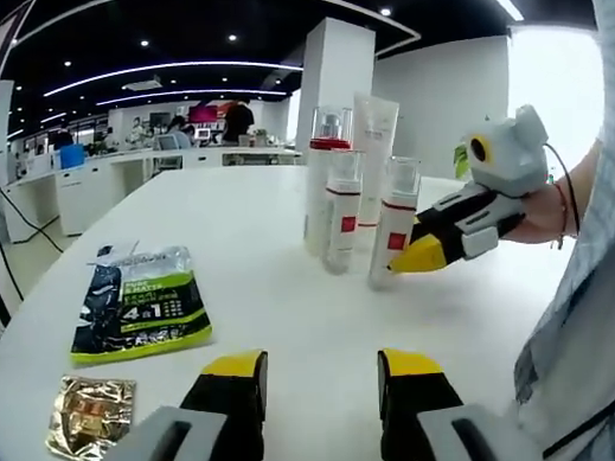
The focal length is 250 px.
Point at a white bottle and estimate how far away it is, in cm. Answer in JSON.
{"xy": [403, 171], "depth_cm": 18.5}
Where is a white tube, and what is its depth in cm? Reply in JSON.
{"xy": [376, 114], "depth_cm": 26.0}
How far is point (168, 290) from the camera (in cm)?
18.6
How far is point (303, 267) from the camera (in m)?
0.26
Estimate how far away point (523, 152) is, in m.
0.15
